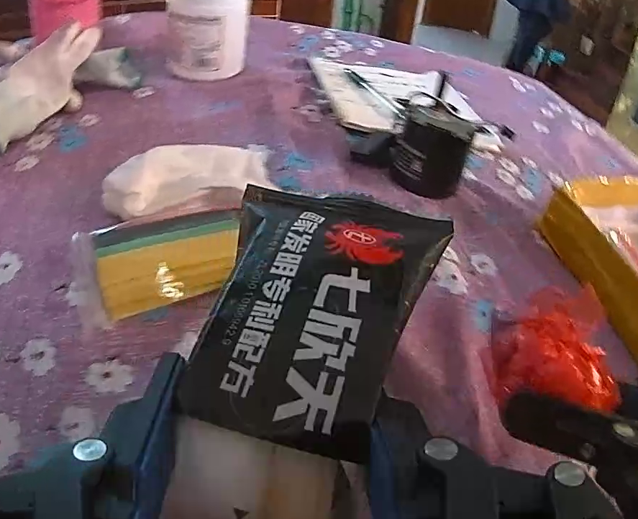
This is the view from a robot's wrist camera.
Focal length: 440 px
Q: Give me the direct distance from the spot at pixel <554, 86> to the spot at pixel <173, 8>. Report lengths in mm. Just the number.
A: 3246
Q: Could you check if the spot at pixel <630, 147> is closer to the camera than 800 millimeters? True or false?
A: false
Q: The spot at pixel <101, 58> to the spot at pixel <630, 147>, how far in mm? Just the number.
A: 2359
